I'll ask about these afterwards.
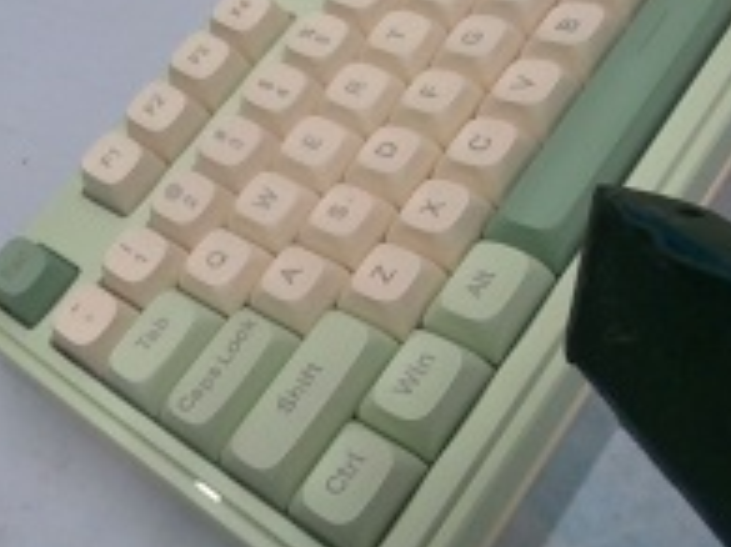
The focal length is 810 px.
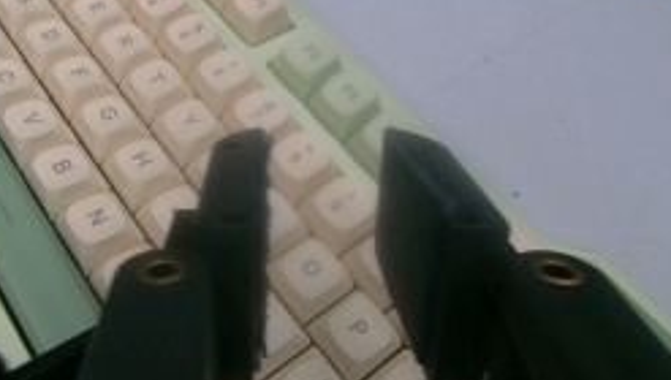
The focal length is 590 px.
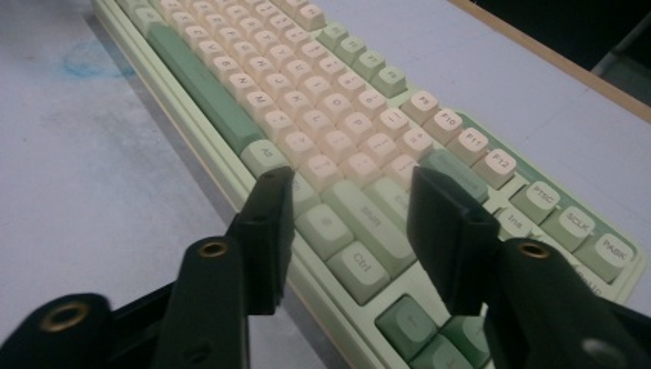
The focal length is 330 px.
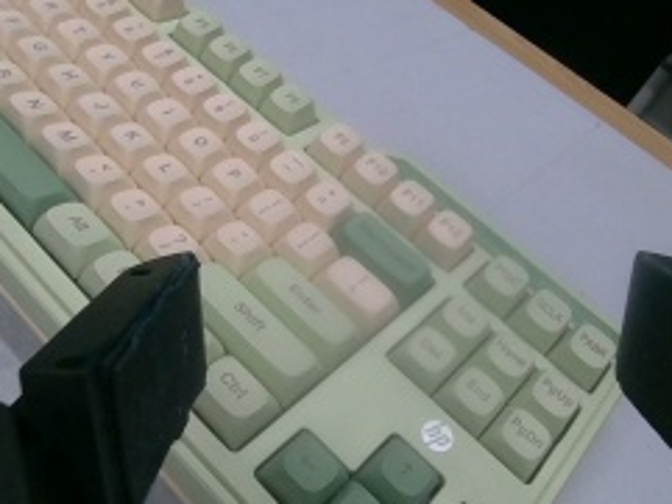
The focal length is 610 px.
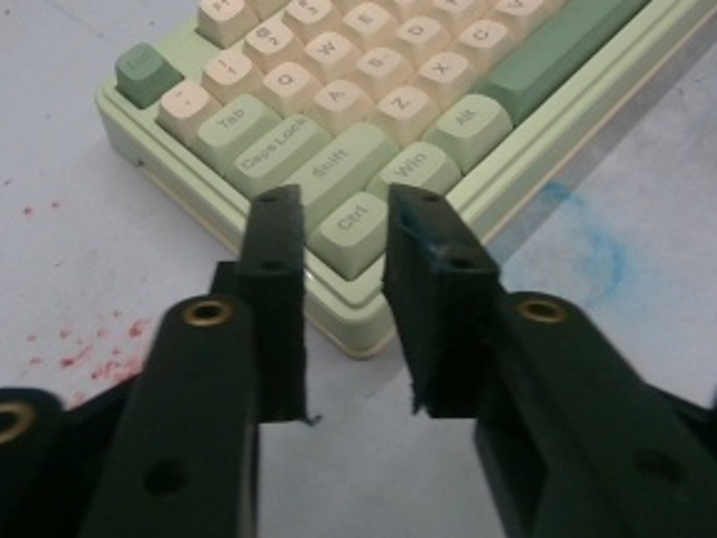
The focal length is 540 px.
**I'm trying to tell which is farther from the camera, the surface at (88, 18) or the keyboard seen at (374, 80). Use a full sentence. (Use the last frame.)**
Given the surface at (88, 18) and the keyboard seen at (374, 80), the farther one from the lens is the surface at (88, 18).

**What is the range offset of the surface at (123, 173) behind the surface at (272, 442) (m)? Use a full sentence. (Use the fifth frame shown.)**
The distance from the camera to the surface at (123, 173) minus the distance to the surface at (272, 442) comes out to 0.064 m.

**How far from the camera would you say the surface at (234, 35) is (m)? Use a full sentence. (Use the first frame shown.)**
The image puts the surface at (234, 35) at a depth of 0.222 m.

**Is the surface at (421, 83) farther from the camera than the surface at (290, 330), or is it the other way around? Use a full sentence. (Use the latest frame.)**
Comparing the surface at (290, 330) and the surface at (421, 83), the more distant object is the surface at (421, 83).

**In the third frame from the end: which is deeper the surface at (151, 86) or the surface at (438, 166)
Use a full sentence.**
Comparing the surface at (151, 86) with the surface at (438, 166), the object at greater depth is the surface at (151, 86).

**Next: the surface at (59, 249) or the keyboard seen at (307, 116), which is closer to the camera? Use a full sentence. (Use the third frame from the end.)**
Measured from the camera, the closer of the surface at (59, 249) and the keyboard seen at (307, 116) is the surface at (59, 249).

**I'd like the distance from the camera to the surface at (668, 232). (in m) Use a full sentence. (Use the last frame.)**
The depth of the surface at (668, 232) is 0.163 m.

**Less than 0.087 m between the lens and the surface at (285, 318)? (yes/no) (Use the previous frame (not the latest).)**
No.

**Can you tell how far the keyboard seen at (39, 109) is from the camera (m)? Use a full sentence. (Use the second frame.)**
Measured from the camera, the keyboard seen at (39, 109) is 0.160 m away.

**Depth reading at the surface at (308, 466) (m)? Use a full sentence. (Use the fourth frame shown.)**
Relative to the camera, the surface at (308, 466) sits at a depth of 0.155 m.

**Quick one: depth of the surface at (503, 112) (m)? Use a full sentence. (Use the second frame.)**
Along the camera's viewing axis, the surface at (503, 112) is 0.252 m out.

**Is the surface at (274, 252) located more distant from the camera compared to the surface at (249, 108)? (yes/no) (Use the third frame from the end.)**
No.

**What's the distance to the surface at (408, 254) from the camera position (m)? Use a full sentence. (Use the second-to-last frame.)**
From the lens, the surface at (408, 254) is about 0.211 m away.

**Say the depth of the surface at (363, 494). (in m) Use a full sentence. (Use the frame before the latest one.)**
The surface at (363, 494) lies at roughly 0.154 m from the camera.

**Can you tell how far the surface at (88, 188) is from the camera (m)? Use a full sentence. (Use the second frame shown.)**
The surface at (88, 188) has a depth from the camera of 0.152 m.

